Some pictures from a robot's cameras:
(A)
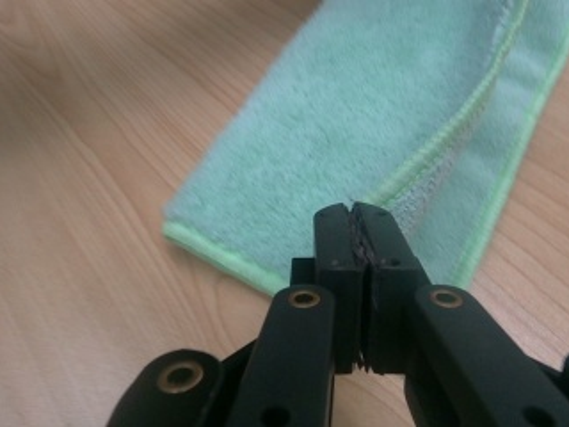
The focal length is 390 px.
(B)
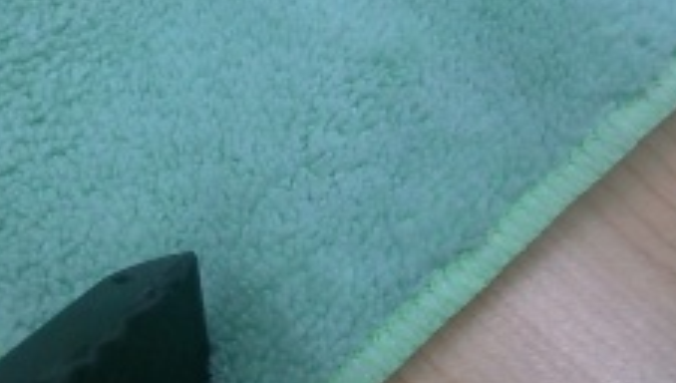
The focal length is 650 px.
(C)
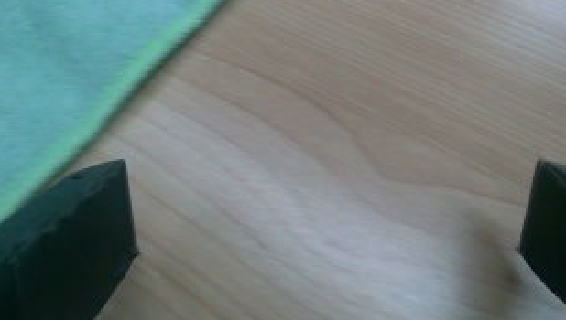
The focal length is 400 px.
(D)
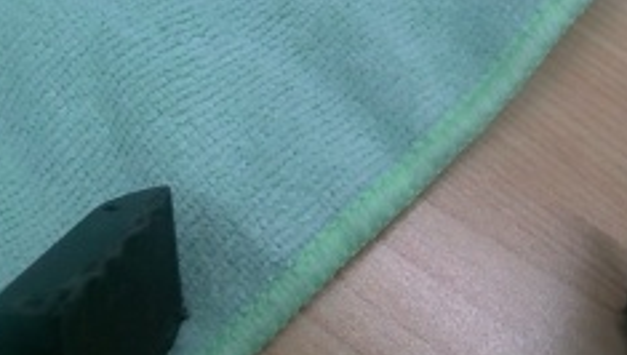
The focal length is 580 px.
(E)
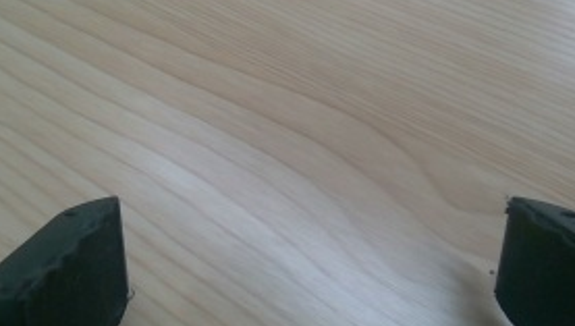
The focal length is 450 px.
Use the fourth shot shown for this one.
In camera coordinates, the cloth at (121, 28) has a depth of 4.3 in.
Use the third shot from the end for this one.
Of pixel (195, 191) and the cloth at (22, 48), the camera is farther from the cloth at (22, 48).
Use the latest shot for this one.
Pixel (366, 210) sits 4.8 in from the camera.
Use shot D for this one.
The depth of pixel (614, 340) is 3.8 in.
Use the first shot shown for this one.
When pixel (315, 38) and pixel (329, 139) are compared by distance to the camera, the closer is pixel (329, 139).
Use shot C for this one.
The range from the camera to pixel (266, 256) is 4.1 in.
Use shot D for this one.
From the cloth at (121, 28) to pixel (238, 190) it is 1.6 in.
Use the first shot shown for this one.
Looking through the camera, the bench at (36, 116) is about 8.9 in away.
